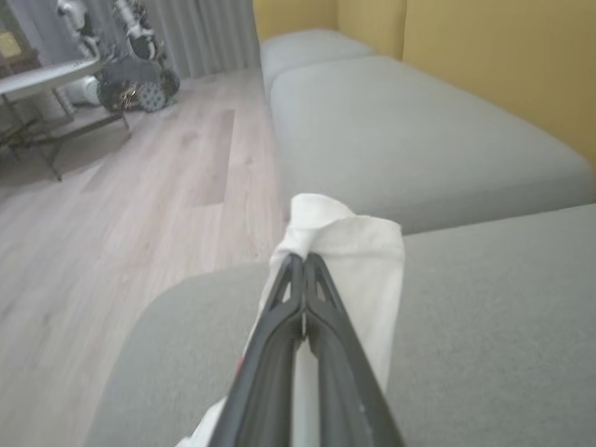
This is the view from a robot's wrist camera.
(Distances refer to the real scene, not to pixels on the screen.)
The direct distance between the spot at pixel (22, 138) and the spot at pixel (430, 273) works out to 2583 millimeters.
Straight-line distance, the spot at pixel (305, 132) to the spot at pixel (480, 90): 551 millimeters.
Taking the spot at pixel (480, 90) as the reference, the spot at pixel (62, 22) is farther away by 1829 millimeters.
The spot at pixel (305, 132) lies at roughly 775 millimeters from the camera.
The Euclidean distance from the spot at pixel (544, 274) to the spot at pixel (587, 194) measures 387 millimeters.
